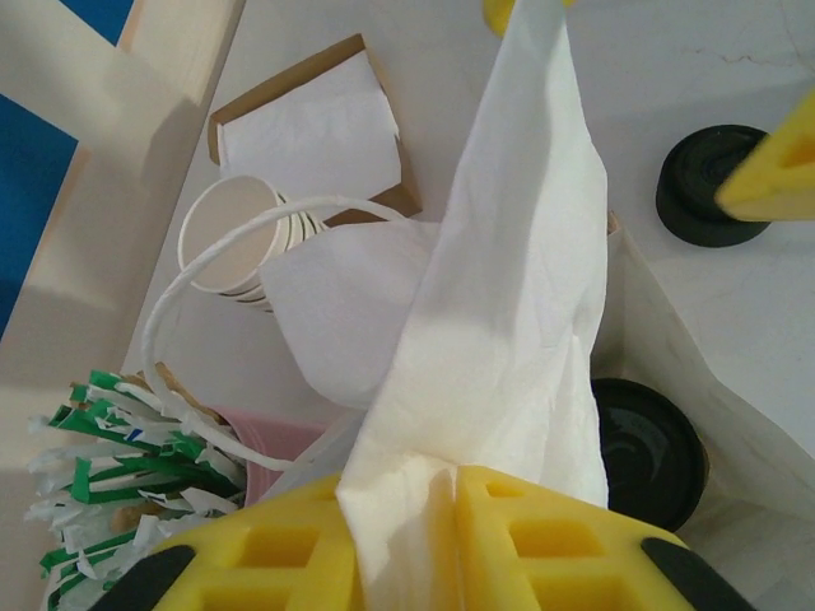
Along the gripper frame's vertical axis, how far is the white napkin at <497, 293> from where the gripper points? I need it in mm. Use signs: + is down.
-33
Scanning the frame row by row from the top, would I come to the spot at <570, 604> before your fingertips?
no
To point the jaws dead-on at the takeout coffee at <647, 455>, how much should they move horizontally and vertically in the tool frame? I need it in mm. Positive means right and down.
(122, 110)
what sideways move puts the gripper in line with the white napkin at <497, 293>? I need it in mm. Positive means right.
15
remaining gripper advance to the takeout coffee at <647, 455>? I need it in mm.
131
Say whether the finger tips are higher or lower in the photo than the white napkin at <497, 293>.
lower
